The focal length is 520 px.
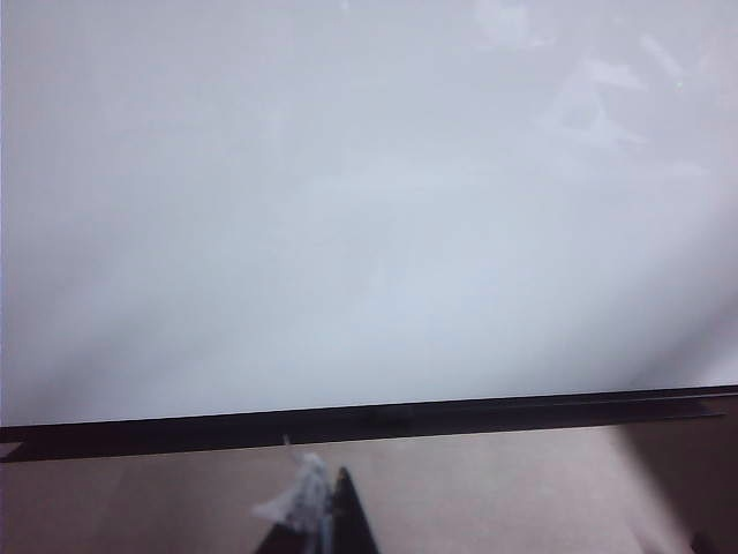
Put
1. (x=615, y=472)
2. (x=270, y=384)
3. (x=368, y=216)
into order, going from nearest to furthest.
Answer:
(x=368, y=216), (x=270, y=384), (x=615, y=472)

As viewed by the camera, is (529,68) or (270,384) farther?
(270,384)

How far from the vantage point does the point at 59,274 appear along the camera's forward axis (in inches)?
15.30

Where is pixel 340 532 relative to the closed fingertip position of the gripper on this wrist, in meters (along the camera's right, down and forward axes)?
(0.003, 0.001, -0.015)

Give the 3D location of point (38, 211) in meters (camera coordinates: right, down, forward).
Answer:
(-0.236, -0.046, 0.365)

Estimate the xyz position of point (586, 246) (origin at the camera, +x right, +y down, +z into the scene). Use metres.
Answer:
(0.163, -0.025, 0.413)

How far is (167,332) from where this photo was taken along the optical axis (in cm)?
41.9

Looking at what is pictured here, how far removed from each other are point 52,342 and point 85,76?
0.692ft

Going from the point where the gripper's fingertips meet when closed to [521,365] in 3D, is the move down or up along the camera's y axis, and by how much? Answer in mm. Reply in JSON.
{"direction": "down", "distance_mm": 39}

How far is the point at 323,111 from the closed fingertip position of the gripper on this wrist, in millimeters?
295

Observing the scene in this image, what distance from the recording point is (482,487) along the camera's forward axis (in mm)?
1268

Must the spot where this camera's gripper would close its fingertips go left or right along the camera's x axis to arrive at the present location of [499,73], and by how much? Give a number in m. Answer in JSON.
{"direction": "right", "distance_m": 0.089}

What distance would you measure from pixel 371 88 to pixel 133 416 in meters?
0.34

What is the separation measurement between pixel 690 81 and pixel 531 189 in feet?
0.41

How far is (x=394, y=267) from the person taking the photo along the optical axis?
0.41m

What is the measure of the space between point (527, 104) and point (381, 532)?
1057 mm

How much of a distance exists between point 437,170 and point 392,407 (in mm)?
221

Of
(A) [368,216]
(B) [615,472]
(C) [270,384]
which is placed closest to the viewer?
(A) [368,216]

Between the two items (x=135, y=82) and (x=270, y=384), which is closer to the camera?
(x=135, y=82)

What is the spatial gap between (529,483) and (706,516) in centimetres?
38.4

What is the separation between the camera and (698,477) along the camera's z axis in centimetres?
127.6

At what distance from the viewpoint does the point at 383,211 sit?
385mm

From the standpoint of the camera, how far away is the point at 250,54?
32.9cm

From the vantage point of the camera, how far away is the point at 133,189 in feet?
1.19

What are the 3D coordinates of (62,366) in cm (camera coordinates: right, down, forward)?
(-25.6, 7.1, 42.7)

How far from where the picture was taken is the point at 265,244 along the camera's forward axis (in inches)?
15.34

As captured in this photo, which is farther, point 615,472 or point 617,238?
point 615,472
